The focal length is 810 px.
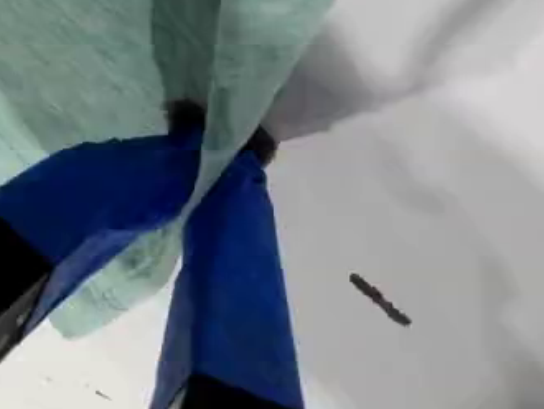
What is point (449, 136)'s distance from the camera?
139 mm

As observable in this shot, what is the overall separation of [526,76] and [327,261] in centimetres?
5.7

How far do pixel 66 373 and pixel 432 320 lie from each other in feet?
0.35

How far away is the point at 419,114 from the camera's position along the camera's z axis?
0.451ft

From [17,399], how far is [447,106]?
167mm

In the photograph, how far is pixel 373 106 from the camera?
138 mm

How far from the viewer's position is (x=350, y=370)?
0.19m

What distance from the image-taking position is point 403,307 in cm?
17.2

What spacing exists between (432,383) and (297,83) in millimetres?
85

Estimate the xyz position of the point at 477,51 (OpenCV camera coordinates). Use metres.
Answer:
(0.031, -0.023, 0.127)

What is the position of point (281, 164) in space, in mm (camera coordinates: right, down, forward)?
(2, -8, 153)

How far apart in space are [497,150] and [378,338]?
0.194ft

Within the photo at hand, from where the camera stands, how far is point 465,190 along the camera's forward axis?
0.15 meters

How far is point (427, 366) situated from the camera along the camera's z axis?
18.4 cm

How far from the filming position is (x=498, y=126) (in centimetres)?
13.6

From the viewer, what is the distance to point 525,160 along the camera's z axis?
0.14m

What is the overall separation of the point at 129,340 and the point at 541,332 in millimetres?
99

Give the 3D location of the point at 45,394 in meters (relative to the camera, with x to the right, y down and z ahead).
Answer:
(-0.067, 0.056, 0.234)
